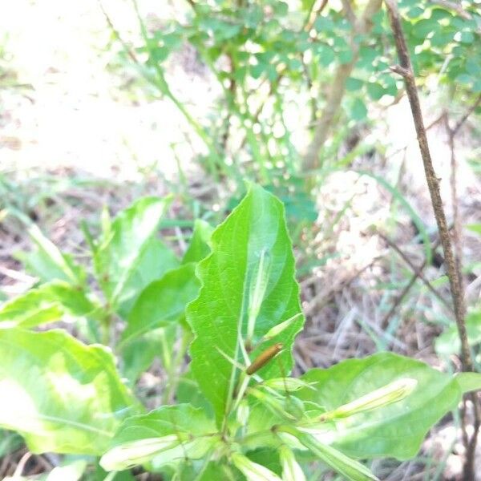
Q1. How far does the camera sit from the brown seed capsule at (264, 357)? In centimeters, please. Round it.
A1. 27 cm

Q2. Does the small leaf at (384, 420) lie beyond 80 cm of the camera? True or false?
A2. False

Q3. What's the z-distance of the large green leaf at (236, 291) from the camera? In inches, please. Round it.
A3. 13 in

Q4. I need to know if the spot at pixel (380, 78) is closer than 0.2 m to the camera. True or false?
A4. False

